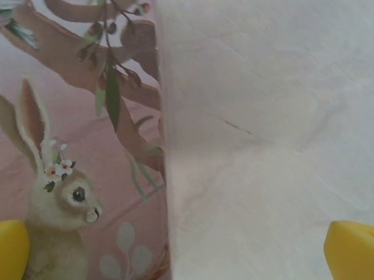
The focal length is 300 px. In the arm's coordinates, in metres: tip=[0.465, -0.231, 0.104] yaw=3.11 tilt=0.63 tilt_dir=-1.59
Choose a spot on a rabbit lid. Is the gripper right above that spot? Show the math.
Rabbit lid: pixel (51, 95)
Spot straight below the gripper: (177, 237)
Error right in the picture ≈ -0.039 m
Error up in the picture ≈ 0.045 m
Picture right, in the arm's axes = (cos(yaw), sin(yaw)) = (cos(3.11), sin(3.11)) = (-1.000, 0.032)
Picture up, in the arm's axes = (-sin(yaw), cos(yaw)) = (-0.032, -1.000)
Move = error right · picture right + error up · picture up = -0.039 · (-1.000, 0.032) + 0.045 · (-0.032, -1.000) = (0.038, -0.046) m
New position = tip + move = (0.465, -0.231) + (0.038, -0.046) = (0.503, -0.277) m
Distance to move = √(0.038² + (-0.046)²) = 0.060 m
Lined up (within 0.02 m)? 0.060 ≥ 0.02, so no
